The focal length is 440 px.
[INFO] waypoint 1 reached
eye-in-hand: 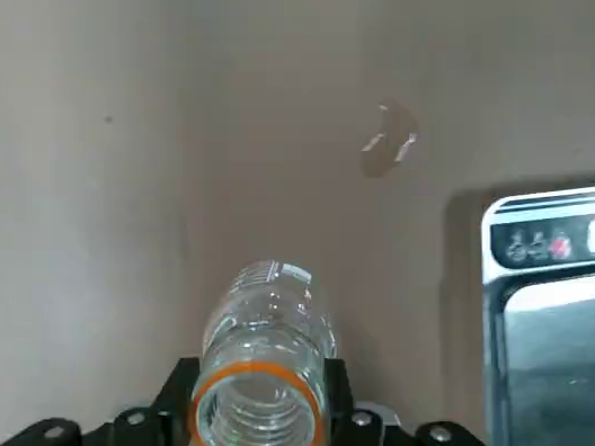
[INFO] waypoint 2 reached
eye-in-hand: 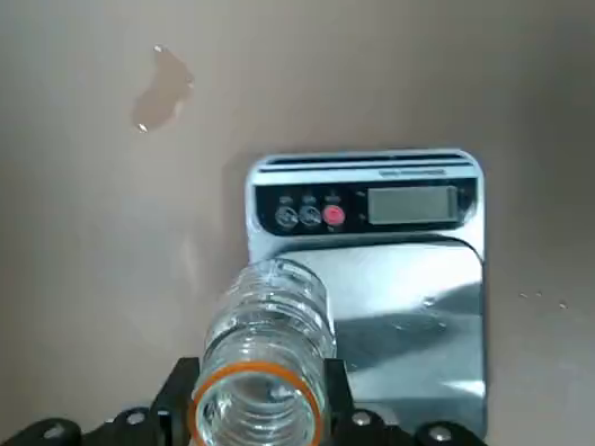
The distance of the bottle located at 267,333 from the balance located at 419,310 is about 16.2 centimeters.
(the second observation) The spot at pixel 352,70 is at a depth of 28.8 centimeters.
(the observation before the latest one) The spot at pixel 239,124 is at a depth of 29.6 centimeters.
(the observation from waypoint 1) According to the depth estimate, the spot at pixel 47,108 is 28.6 centimeters from the camera.
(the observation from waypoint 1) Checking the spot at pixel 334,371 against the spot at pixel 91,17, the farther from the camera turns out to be the spot at pixel 91,17.
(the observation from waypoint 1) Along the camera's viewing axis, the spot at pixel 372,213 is 30.9 centimeters out.
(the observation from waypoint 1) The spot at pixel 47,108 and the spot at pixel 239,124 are 12.7 centimeters apart.
